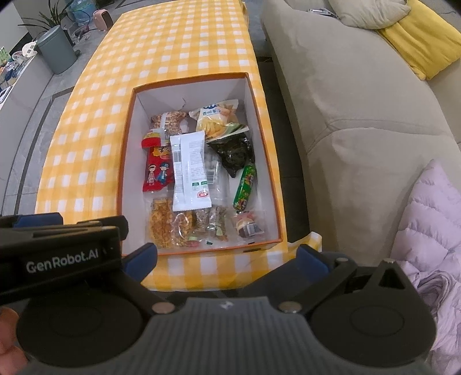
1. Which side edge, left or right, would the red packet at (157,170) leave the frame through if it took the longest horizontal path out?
right
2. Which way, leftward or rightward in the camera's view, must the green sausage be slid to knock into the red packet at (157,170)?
leftward
